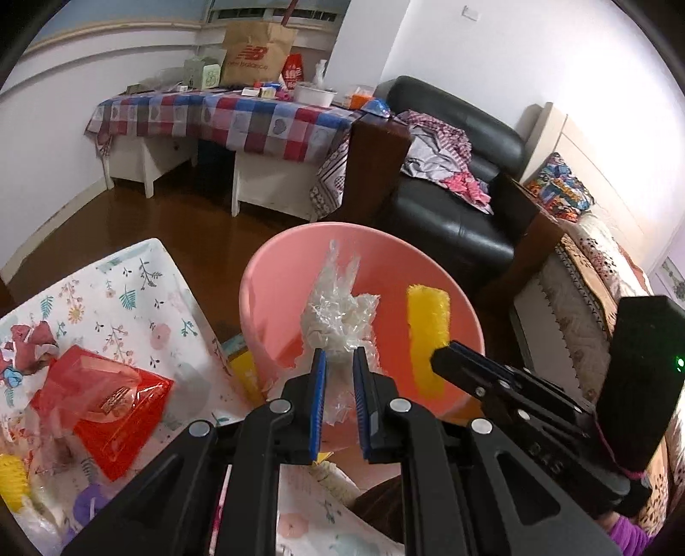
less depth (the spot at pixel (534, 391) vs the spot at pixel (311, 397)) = spot at pixel (311, 397)
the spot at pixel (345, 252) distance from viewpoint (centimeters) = 30.4
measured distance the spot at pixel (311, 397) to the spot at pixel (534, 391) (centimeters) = 14.9
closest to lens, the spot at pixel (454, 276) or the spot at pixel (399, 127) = spot at pixel (399, 127)
